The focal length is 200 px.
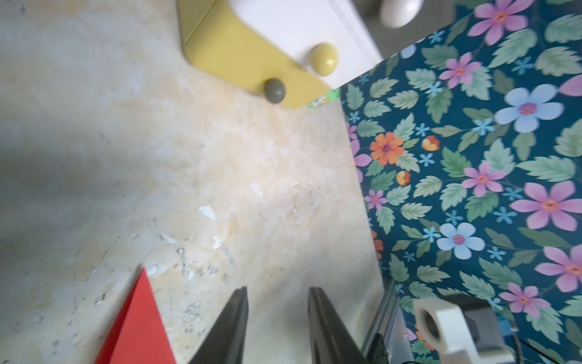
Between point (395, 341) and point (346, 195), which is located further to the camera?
point (395, 341)

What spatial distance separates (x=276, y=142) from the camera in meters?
0.300

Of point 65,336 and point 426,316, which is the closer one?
point 65,336

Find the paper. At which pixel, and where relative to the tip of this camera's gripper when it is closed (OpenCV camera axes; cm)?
(138, 324), offset (-10.0, 4.2, 4.5)

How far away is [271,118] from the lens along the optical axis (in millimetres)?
303

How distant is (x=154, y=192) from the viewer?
164mm

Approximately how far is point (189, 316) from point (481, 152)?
644 mm

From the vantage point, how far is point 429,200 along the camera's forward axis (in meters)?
0.541

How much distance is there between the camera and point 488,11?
1.436 ft

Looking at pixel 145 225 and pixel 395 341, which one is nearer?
pixel 145 225

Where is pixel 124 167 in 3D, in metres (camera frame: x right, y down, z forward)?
(-0.119, -0.011, 0.152)

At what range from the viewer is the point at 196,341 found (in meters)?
0.167

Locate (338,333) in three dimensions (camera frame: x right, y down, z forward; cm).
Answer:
(1.8, 4.6, 6.5)

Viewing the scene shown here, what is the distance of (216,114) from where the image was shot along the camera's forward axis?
0.227 metres

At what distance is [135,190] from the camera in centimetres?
15.5

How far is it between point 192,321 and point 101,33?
22.7cm

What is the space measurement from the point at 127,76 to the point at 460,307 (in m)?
0.305

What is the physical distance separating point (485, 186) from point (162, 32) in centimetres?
67.3
